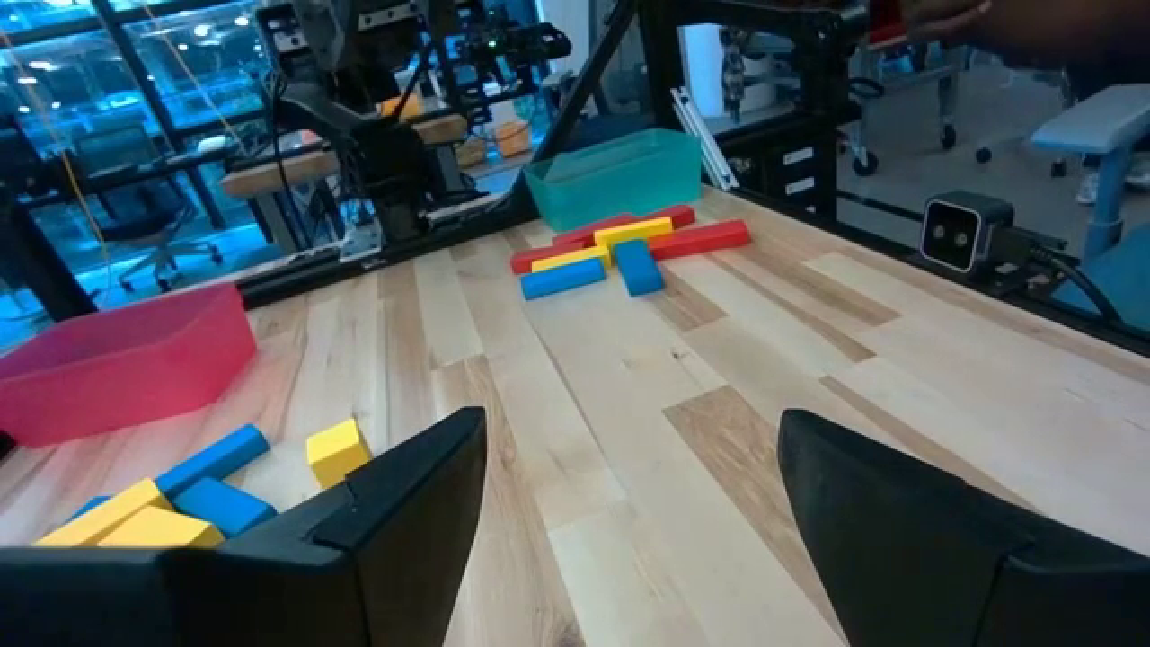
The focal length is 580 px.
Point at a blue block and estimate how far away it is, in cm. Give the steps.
Location: (584, 272)
Edge pixels: (522, 289), (604, 268)
Apparent span = √((604 − 522)² + (289 − 268)²) = 85 px
True span ≈ 6.5 cm
Distance from the camera = focal length × true span / apparent span = 580 × 6.5 / 85 = 44.4 cm
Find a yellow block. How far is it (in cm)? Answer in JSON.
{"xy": [81, 532], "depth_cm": 28.3}
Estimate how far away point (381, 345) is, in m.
0.43
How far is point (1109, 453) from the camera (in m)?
0.24
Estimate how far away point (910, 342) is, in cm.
31.6
